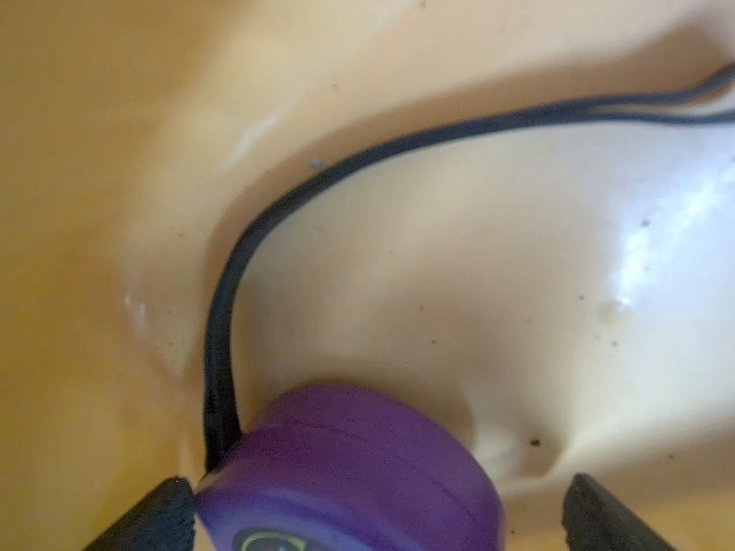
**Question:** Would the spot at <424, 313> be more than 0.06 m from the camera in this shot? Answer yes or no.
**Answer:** yes

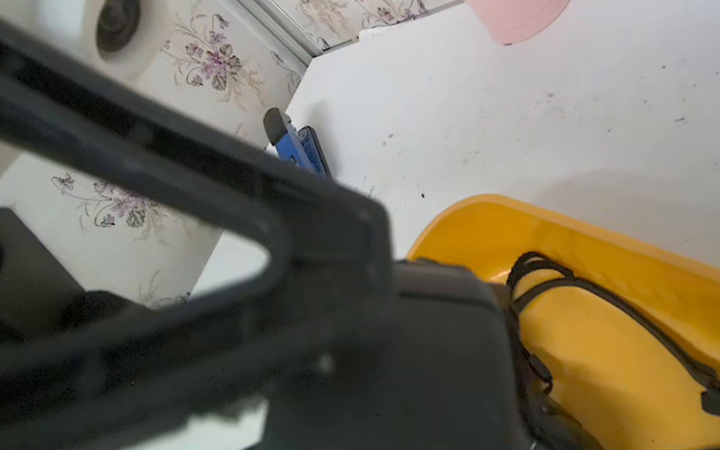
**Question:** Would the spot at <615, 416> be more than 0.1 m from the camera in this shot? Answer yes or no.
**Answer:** yes

